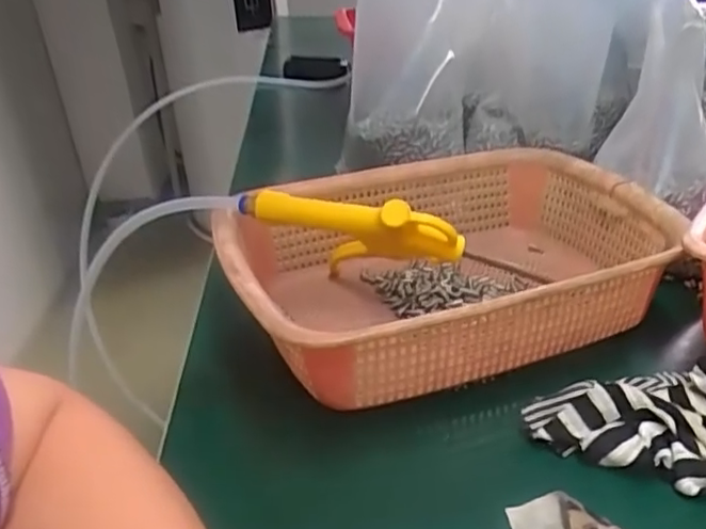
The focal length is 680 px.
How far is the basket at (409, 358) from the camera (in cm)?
47.2
